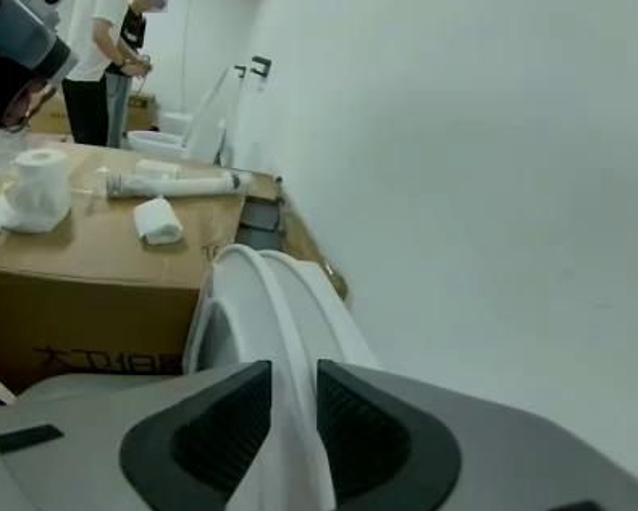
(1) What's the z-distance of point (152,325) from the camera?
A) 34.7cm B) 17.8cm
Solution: A
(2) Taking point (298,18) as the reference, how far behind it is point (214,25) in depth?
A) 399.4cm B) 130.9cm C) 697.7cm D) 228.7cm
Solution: B
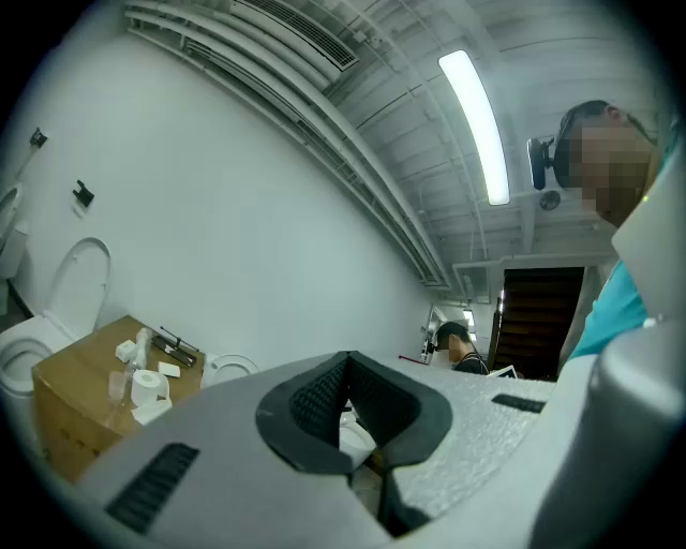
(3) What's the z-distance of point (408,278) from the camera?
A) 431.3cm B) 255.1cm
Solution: B
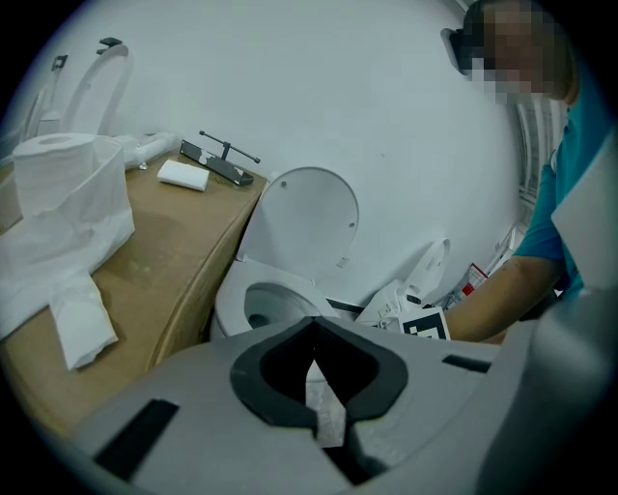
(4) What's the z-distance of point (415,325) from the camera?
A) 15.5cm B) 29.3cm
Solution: A
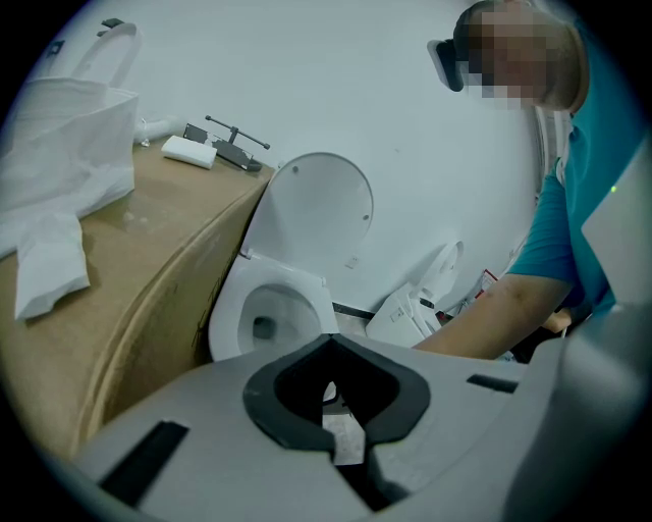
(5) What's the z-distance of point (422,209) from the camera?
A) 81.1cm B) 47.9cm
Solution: A
